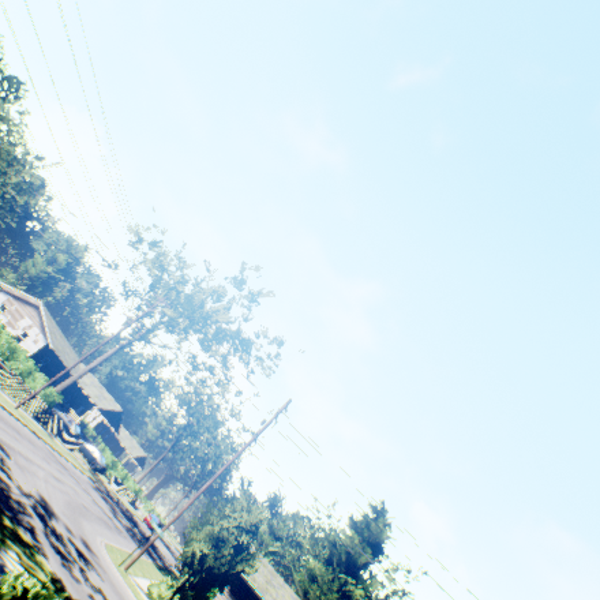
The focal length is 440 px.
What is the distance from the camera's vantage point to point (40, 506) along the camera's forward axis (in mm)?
14818

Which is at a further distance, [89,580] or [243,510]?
[243,510]

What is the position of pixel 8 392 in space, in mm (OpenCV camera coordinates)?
(-19414, 6087, 27153)

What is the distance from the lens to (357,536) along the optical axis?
148 ft

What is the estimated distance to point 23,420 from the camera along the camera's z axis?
25.0m

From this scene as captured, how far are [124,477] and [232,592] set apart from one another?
36659mm

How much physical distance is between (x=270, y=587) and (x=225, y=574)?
47.6 ft

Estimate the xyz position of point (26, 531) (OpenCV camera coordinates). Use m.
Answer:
(-7.70, 6.45, 11.63)

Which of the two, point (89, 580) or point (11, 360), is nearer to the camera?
point (89, 580)

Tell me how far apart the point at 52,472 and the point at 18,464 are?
648 centimetres

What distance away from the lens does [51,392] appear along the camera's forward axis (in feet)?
106

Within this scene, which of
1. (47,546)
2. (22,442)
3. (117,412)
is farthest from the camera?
(117,412)

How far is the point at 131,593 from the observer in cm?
1822

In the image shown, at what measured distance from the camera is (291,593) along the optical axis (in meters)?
36.7

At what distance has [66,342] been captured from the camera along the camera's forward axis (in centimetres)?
5403

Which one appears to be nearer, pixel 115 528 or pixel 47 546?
pixel 47 546

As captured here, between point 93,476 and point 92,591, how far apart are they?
98.4 feet

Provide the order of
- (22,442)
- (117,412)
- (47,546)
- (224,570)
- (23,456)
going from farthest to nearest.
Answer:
(117,412) → (224,570) → (22,442) → (23,456) → (47,546)

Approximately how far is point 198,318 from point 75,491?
1637cm

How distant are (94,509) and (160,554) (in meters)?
24.4

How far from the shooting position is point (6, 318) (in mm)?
46666

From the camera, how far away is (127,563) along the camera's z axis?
20671 mm

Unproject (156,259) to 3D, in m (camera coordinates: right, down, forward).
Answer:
(-14.48, -4.04, 41.81)
